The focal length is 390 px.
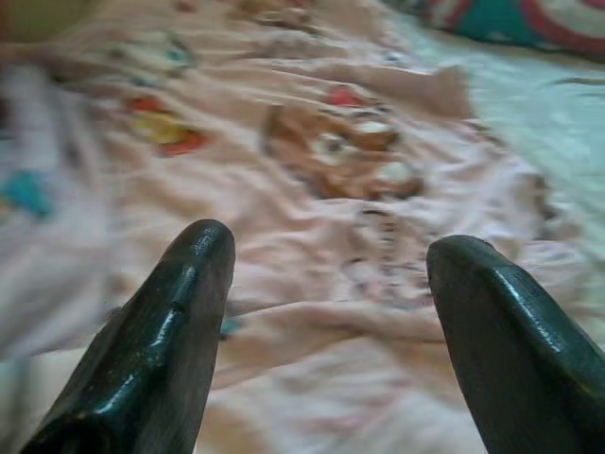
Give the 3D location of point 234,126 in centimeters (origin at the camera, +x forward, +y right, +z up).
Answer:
(49.0, -8.9, 12.8)

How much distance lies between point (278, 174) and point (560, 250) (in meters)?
0.309

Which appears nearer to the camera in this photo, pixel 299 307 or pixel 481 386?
pixel 481 386

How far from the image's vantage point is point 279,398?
24.7 centimetres

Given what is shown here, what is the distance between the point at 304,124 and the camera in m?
0.522

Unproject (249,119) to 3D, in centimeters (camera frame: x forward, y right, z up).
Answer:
(50.7, -7.3, 14.1)

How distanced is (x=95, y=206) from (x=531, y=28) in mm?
1099

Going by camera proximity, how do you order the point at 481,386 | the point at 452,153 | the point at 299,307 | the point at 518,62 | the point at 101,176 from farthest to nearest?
the point at 518,62 > the point at 452,153 > the point at 101,176 > the point at 299,307 > the point at 481,386

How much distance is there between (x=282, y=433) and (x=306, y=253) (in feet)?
0.544

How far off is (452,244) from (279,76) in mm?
576

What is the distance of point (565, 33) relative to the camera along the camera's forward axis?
0.958 metres

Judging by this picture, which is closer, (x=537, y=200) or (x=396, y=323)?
(x=396, y=323)

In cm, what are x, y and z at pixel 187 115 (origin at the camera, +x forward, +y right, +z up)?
(48.4, -14.8, 14.0)

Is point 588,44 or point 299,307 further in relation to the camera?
point 588,44

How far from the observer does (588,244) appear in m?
0.479

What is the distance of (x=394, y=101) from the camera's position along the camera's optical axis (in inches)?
24.57

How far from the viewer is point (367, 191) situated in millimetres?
450

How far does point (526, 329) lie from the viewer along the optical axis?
6.3 cm

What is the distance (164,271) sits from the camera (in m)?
0.074

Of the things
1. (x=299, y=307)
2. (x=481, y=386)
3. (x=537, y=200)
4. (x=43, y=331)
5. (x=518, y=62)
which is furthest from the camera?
(x=518, y=62)

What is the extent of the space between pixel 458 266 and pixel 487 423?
0.032 metres

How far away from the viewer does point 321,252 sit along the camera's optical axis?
14.42 inches

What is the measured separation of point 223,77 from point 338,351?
0.460 metres
